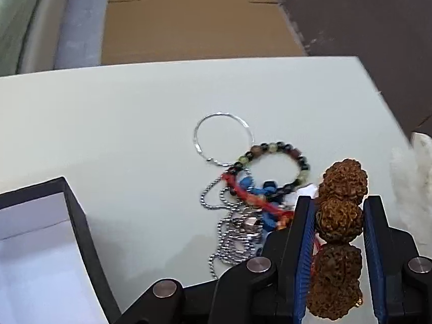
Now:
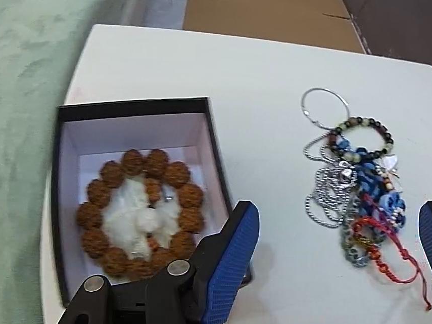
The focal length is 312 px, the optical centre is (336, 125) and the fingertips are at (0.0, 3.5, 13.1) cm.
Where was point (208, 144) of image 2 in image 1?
[71, 225]
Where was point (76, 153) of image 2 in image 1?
out of view
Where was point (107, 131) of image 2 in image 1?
out of view
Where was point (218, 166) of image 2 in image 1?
[80, 248]
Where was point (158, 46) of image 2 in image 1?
[50, 97]
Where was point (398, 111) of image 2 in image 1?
[319, 120]
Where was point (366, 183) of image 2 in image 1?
[274, 232]
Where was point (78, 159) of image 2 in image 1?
out of view
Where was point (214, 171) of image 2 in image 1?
[80, 253]
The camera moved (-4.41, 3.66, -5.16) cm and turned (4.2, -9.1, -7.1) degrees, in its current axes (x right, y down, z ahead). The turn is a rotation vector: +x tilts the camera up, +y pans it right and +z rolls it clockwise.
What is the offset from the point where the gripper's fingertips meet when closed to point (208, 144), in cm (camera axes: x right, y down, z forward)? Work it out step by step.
Same point in image 1: (71, 225)
Lens distortion: too large to triangulate
Estimated depth ≈ 18.1 cm
Right of the camera ≈ -7.9 cm
Down from the camera ≈ 1.2 cm
From the fingertips = (right, down, depth) − fingertips = (-7.9, 1.2, 18.1) − (0.0, 3.5, 13.1) = (-7.9, -2.3, 5.0) cm
Would closing now pinch that exact spot? no
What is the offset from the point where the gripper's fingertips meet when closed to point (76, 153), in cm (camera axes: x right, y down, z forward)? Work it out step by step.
Same point in image 1: out of view, so can't triangulate
Estimated depth ≈ 16.0 cm
Right of the camera ≈ -18.1 cm
Down from the camera ≈ 2.0 cm
From the fingertips = (right, down, depth) − fingertips = (-18.1, 2.0, 16.0) − (0.0, 3.5, 13.1) = (-18.1, -1.5, 2.9) cm
Would closing now pinch that exact spot? no
